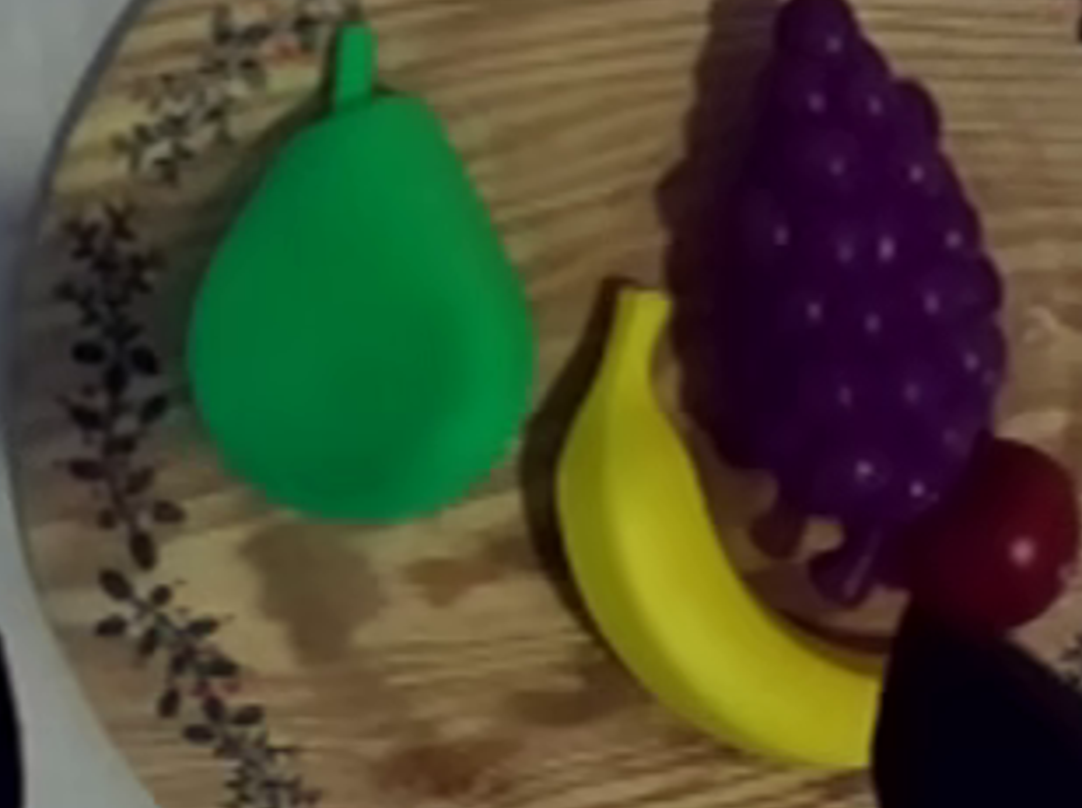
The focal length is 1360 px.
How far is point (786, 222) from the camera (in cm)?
28.3
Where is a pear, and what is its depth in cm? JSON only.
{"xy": [355, 327], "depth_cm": 26.1}
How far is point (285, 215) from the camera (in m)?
0.266
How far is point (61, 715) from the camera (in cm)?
32.4
